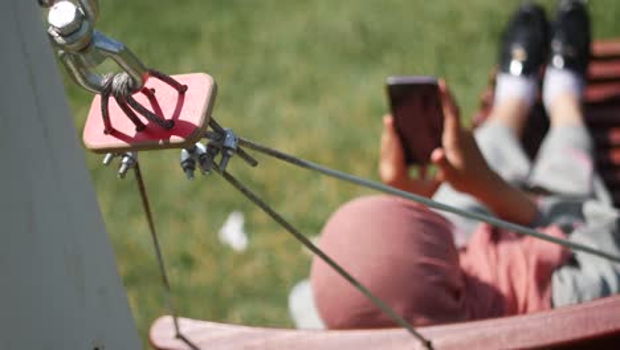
Prompt: The smartphone seen at (416,116) — real length (m)?
Response: around 0.14 m

Prompt: Determine the physical width of the smartphone seen at (416,116). Give it in m.
Response: around 0.08 m

Prompt: Identify the one closer to the camera: the white sock seen at (516,88) or the smartphone seen at (416,116).
Response: the smartphone

